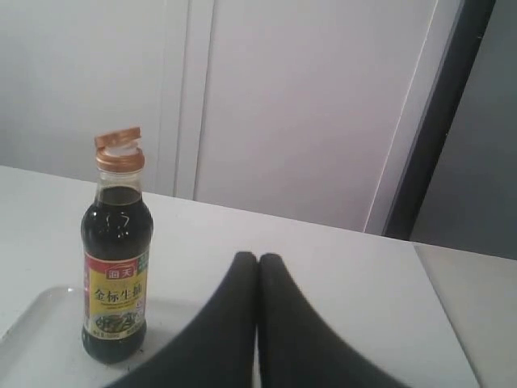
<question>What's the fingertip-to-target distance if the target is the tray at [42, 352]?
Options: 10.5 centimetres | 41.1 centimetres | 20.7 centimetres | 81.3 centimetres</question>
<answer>41.1 centimetres</answer>
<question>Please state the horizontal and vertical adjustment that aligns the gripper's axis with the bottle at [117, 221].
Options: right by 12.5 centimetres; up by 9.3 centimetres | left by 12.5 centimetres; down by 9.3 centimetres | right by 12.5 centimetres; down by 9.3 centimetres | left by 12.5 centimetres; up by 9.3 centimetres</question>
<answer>left by 12.5 centimetres; down by 9.3 centimetres</answer>
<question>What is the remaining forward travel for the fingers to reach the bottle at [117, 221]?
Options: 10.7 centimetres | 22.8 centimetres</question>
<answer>22.8 centimetres</answer>
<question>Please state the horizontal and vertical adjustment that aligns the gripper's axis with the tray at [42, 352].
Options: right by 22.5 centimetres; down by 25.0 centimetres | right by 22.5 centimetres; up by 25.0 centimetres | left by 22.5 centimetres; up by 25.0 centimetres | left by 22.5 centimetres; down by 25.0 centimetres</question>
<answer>left by 22.5 centimetres; down by 25.0 centimetres</answer>
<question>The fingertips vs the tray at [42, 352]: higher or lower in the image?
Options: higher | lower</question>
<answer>higher</answer>
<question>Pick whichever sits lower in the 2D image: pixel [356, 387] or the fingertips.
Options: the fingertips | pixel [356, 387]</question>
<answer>pixel [356, 387]</answer>
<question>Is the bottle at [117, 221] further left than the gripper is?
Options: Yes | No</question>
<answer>Yes</answer>
